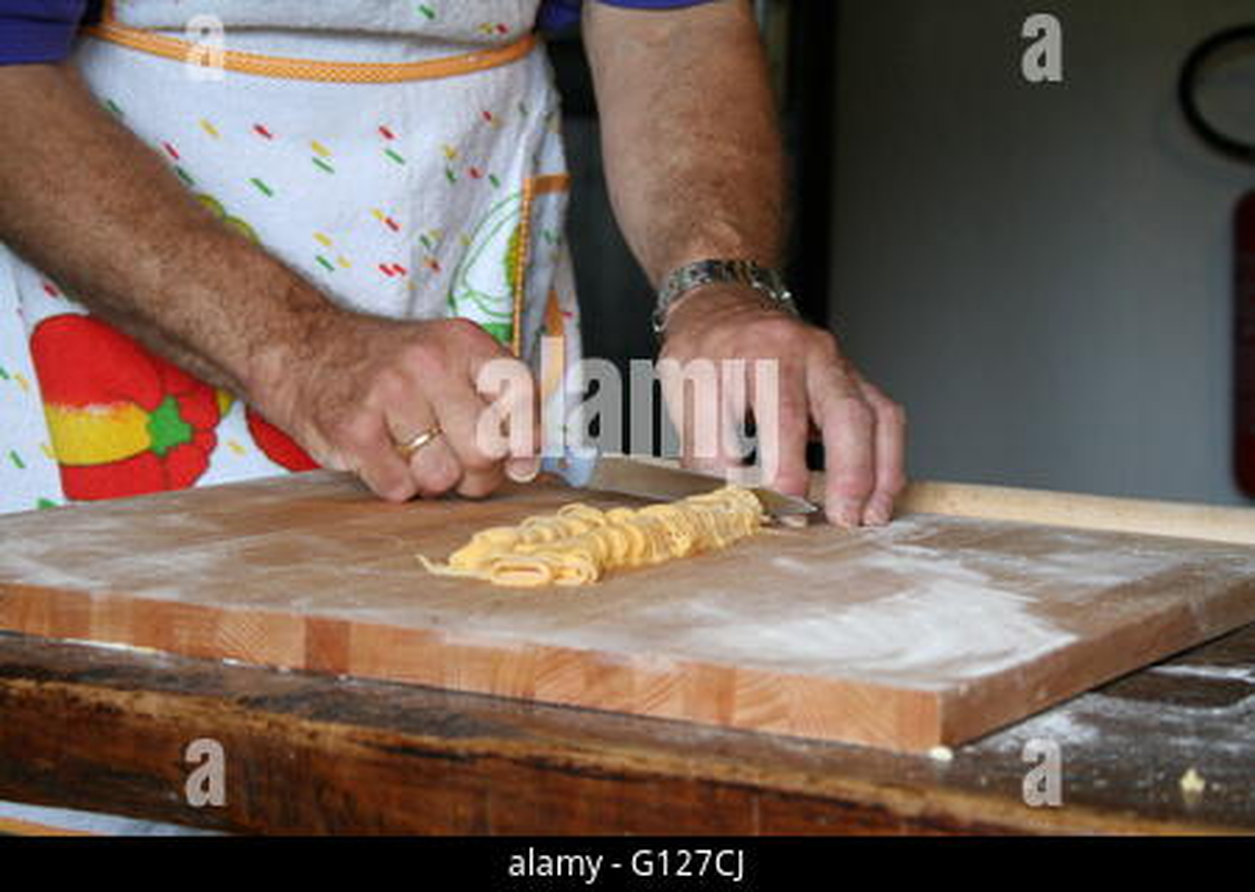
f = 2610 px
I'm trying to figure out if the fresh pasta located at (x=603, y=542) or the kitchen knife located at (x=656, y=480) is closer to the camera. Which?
the fresh pasta
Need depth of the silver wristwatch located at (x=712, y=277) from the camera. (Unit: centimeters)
approximately 147 centimeters
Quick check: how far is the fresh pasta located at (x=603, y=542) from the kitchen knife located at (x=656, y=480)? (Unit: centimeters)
approximately 21 centimeters
